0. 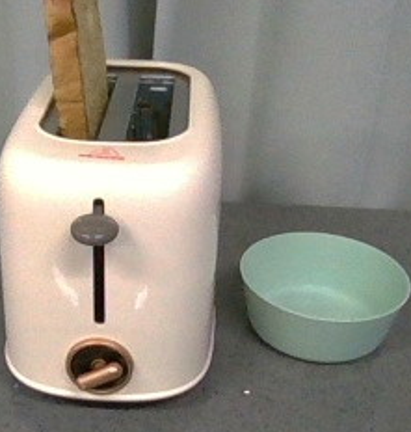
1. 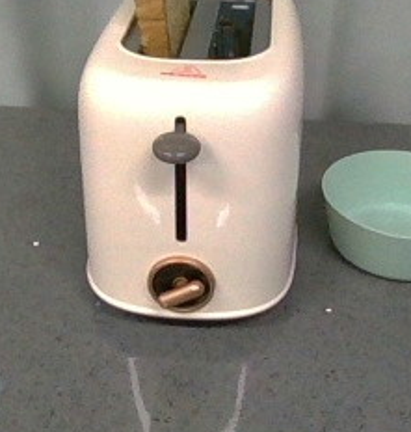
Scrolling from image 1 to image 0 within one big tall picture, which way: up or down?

up

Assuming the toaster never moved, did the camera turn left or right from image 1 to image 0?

right

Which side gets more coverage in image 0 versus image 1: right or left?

right

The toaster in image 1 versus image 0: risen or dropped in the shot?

risen

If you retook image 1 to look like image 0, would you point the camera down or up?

up

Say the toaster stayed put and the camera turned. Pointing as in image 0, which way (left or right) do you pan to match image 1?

left

